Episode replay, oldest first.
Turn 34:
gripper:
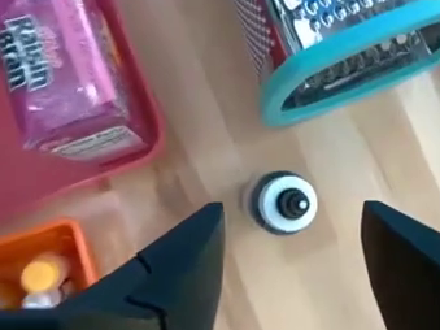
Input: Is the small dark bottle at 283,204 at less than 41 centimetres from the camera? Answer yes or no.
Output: Yes
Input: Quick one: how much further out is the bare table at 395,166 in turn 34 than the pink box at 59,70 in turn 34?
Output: 13.0 centimetres
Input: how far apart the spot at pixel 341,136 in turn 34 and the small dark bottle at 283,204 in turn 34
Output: 12.5 centimetres
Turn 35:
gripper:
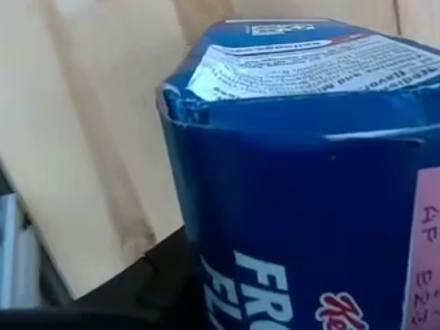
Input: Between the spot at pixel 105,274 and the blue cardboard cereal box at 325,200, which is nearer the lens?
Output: The blue cardboard cereal box at 325,200
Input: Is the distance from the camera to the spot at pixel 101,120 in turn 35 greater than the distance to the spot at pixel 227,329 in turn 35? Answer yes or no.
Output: Yes
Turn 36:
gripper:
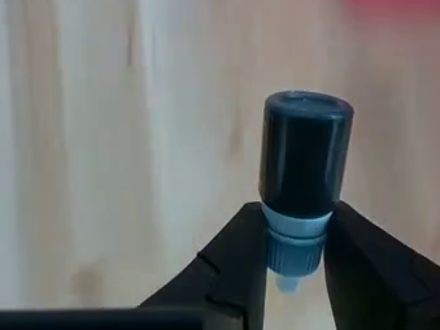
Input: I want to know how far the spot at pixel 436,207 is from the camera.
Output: 20.8 centimetres
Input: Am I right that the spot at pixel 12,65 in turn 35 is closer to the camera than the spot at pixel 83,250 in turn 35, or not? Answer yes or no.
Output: Yes
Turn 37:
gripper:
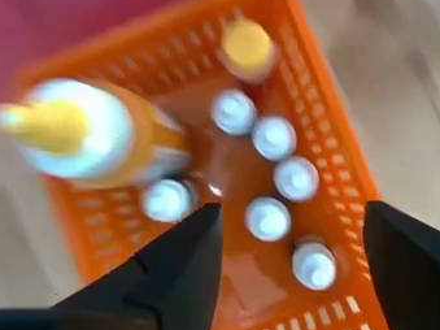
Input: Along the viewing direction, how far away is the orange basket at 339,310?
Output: 19.1 centimetres
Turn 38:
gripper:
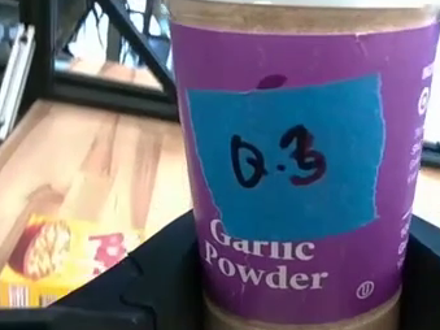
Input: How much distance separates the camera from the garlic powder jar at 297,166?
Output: 6.2 centimetres
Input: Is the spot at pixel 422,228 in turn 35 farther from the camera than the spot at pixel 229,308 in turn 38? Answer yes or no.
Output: No
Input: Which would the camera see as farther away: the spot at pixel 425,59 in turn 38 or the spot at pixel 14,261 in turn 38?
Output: The spot at pixel 14,261 in turn 38
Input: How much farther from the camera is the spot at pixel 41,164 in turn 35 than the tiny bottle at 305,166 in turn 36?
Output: 11.3 centimetres
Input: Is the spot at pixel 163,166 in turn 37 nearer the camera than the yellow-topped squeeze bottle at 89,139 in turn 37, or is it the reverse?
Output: The yellow-topped squeeze bottle at 89,139 in turn 37
